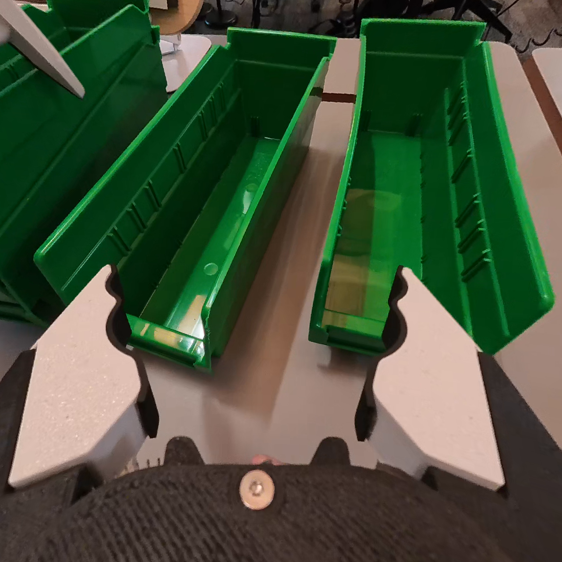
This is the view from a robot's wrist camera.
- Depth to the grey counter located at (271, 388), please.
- Around 21.7 centimeters.
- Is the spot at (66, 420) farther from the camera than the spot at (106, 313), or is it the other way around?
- The spot at (106, 313).
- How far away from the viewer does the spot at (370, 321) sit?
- Around 18.8 centimeters.
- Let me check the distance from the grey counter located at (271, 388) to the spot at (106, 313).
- Around 15.2 centimeters.
